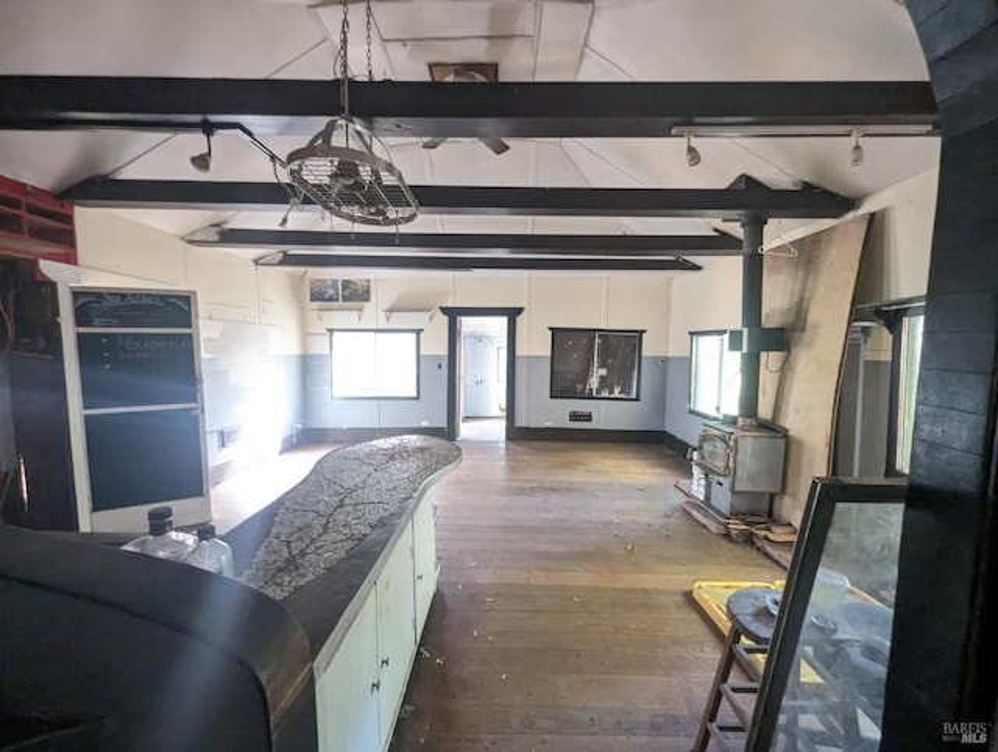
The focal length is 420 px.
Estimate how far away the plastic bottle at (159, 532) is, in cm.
107.7
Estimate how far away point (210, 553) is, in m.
1.074
